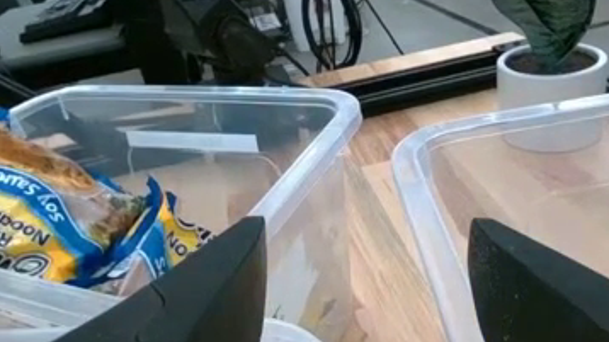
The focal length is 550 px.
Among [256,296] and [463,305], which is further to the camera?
[463,305]

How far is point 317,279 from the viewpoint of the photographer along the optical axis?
30.1 cm

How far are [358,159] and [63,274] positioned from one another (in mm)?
338

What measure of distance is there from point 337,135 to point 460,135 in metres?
0.057

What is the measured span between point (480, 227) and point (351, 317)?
0.909 feet

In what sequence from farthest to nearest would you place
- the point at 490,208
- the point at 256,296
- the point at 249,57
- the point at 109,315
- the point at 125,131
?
the point at 249,57, the point at 125,131, the point at 490,208, the point at 256,296, the point at 109,315

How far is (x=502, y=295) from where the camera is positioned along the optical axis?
3.56 inches

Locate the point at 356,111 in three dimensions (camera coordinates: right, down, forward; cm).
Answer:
(2.7, -3.1, 28.5)

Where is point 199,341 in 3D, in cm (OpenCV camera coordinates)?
(-1.3, 2.0, 6.8)

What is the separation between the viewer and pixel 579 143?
0.256 metres

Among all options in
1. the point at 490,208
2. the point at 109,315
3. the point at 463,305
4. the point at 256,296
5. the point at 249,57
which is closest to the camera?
the point at 109,315

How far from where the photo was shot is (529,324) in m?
0.082

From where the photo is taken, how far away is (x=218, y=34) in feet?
1.840

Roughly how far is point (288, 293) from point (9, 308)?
0.121 metres

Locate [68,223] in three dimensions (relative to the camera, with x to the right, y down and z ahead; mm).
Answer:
(-134, 30, 317)

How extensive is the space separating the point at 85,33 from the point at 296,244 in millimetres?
816

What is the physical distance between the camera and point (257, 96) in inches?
12.85

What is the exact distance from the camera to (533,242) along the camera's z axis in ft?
0.304

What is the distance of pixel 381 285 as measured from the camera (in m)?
0.394

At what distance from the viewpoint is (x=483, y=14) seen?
3.227 metres

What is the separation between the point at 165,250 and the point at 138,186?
0.377 feet

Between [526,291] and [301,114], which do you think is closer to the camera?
[526,291]

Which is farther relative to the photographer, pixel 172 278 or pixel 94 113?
pixel 94 113
